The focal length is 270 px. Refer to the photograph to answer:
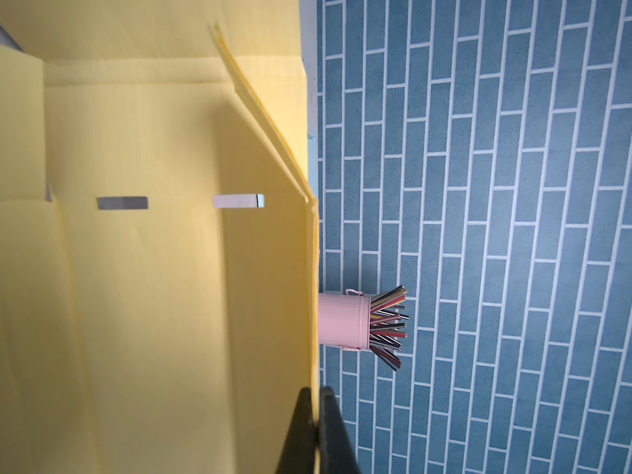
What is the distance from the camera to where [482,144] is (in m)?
0.517

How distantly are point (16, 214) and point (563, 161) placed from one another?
27.20 inches

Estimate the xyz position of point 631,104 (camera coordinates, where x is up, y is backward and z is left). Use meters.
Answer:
(0.209, -0.461, -0.527)

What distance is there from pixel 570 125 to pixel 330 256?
0.490 m

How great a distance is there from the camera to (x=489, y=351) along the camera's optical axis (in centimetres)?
56.1

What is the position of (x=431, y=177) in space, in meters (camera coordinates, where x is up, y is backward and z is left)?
(0.109, -0.545, -0.231)

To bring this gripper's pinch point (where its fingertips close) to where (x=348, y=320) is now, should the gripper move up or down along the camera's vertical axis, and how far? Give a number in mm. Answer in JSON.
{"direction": "down", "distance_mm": 84}

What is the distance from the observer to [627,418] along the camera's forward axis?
51.5 centimetres

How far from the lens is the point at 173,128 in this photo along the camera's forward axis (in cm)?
10.1

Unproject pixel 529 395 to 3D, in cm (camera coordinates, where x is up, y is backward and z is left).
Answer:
(-31.2, -55.3, -44.8)

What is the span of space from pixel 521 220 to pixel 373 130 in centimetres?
32.7

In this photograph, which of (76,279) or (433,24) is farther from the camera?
(433,24)

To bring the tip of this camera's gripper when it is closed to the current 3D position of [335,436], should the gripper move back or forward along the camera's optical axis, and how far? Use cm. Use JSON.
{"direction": "back", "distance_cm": 2.3}

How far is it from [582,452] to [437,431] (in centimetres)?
28.3

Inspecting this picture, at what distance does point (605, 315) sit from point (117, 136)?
0.760 metres

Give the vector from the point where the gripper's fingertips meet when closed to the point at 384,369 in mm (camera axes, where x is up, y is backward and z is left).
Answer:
(-237, -524, -163)

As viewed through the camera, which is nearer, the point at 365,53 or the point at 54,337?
the point at 54,337

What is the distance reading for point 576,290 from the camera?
0.509 metres

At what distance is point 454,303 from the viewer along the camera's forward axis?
56.4 centimetres

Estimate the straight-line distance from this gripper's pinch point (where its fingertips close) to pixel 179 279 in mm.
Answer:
67

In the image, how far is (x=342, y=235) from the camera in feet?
1.976

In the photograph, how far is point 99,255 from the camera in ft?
0.350

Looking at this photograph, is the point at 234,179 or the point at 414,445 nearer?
the point at 234,179

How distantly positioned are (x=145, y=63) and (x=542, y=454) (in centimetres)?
87.8

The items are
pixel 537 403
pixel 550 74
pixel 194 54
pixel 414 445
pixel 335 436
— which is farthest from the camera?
pixel 414 445

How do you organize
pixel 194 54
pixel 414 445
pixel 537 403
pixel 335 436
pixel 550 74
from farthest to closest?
pixel 414 445
pixel 537 403
pixel 550 74
pixel 194 54
pixel 335 436

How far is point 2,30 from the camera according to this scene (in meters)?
0.087
